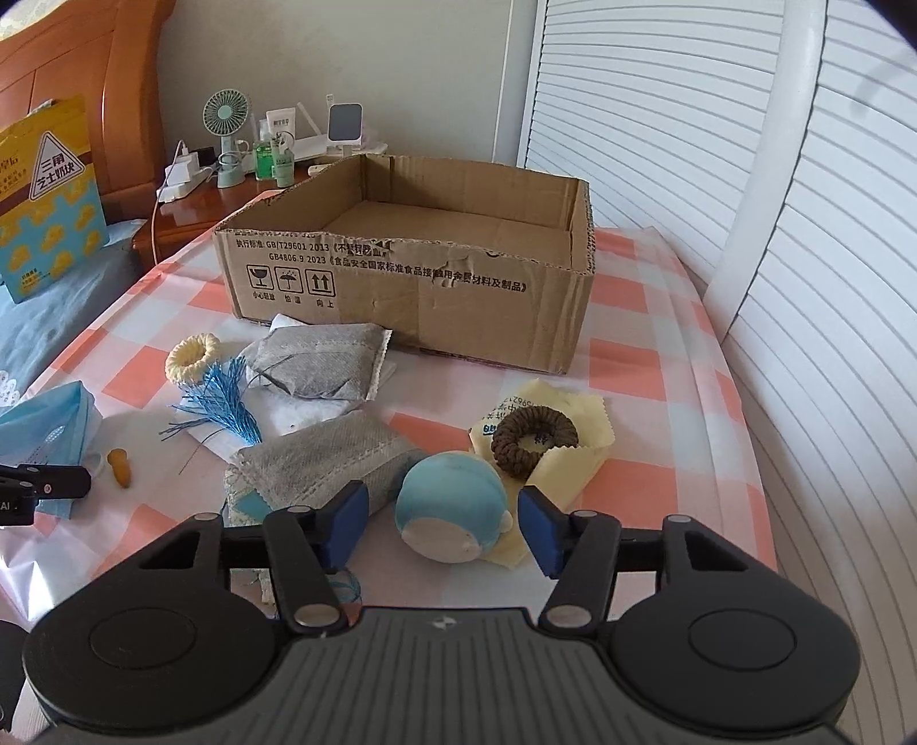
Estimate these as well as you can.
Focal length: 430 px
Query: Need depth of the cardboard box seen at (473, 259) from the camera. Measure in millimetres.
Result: 229mm
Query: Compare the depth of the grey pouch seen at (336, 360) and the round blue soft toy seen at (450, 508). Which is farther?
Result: the grey pouch
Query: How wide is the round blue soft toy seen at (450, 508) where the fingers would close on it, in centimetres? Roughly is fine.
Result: 5cm
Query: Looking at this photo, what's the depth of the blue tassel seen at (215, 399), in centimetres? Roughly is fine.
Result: 24cm
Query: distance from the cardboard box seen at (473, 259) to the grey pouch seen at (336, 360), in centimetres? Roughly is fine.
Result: 10cm
